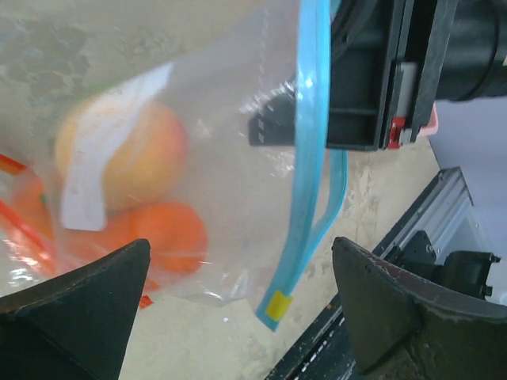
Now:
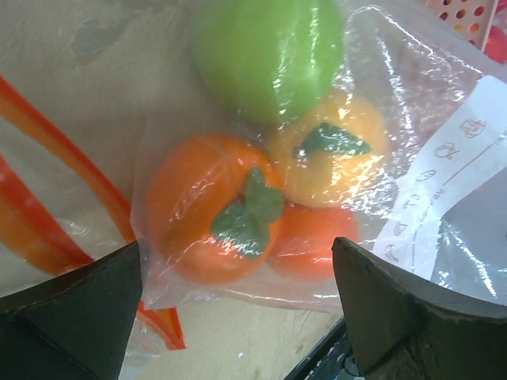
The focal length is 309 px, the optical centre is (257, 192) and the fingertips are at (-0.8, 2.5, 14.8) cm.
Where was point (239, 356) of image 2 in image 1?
[225, 321]
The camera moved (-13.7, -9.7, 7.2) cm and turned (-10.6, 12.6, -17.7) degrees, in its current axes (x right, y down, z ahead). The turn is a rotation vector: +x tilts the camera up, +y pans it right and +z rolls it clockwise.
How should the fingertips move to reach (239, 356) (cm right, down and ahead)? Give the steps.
In image 1: (225, 321)
Lens distortion: small
Corrected for the turn = (225, 321) rotated by (10.6, -12.6, 17.7) degrees = (128, 238)
Parallax in y = 238 - 356 = -118 px
Pixels from centre = 238 - 192 = 46 px
Depth = (focal length × move down - pixels from centre × move ahead) / parallax = (309 × (-9.7) - 46 × 7.2) / (-118) = (-2997.3 - 331.2) / (-118) = -3328.5 / (-118) = 28.2 cm
Right of the camera = (x - centre x) × depth / focal length = (239 - 257) × 28.2 / 309 = -1.6 cm
Down from the camera = (y - centre y) × depth / focal length = (356 - 192) × 28.2 / 309 = 15.0 cm
From the fingertips = (right, down, depth) - fingertips = (-1.6, 15.0, 28.2) - (-0.8, 2.5, 14.8) = (-0.8, 12.5, 13.4) cm
Between the fingers? no
